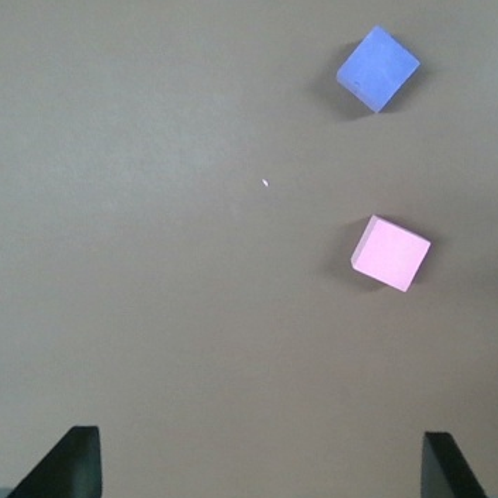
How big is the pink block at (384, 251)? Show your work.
True size: about 6.9 cm
Opposite edges: (360, 240), (418, 267)
Size in pixels = sqrt((418 - 360)^2 + (267 - 240)^2) = 64 px
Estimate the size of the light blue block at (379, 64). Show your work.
True size: about 6.6 cm
Opposite edges: (354, 95), (398, 44)
Size in pixels = sqrt((398 - 354)^2 + (95 - 44)^2) = 67 px
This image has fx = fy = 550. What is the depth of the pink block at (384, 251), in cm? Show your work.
Distance from the camera = focal length * true size / size in pixels = 550 * 6.9 / 64 = 59.3 cm
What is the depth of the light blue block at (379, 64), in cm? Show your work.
Distance from the camera = focal length * true size / size in pixels = 550 * 6.6 / 67 = 54.2 cm
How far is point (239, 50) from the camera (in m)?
0.613
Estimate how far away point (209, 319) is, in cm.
66.6
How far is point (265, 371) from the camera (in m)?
0.674
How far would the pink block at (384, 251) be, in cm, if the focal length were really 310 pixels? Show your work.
Distance from the camera = focal length * true size / size in pixels = 310 * 6.9 / 64 = 33.4 cm
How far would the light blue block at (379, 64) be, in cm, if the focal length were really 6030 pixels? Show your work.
Distance from the camera = focal length * true size / size in pixels = 6030 * 6.6 / 67 = 594.0 cm
